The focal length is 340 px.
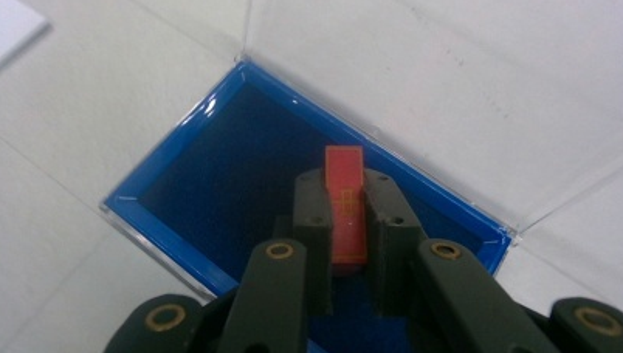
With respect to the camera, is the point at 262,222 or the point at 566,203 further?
the point at 566,203

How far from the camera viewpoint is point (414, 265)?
7.1cm

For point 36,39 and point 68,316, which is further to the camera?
point 36,39

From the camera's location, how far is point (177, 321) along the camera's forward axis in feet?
0.185

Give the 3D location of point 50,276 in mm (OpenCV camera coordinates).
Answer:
(-102, 39, 130)

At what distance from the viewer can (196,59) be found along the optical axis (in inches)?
6.53

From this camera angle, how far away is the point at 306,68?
0.167m

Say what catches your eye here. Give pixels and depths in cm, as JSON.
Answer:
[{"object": "small red block", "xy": [344, 203], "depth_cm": 9.3}, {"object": "blue-lined open case", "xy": [216, 186], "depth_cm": 12.8}]

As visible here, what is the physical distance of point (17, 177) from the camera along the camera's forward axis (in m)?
0.142

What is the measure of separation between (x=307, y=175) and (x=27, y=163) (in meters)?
0.127

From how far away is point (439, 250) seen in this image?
0.072 meters

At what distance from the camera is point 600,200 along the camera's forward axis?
151mm

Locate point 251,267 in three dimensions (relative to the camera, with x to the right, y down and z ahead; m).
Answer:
(-0.012, 0.018, 0.066)

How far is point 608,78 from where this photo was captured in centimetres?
17.4

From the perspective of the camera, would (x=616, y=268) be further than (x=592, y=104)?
No

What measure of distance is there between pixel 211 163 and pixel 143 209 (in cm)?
3.0

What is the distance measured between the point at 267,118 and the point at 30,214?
0.106 m

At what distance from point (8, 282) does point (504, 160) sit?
21.4 cm
